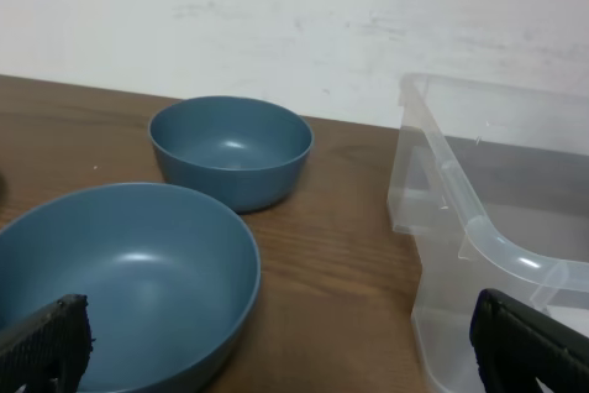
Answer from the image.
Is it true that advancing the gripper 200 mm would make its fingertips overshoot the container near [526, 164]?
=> no
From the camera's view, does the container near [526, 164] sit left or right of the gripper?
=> right
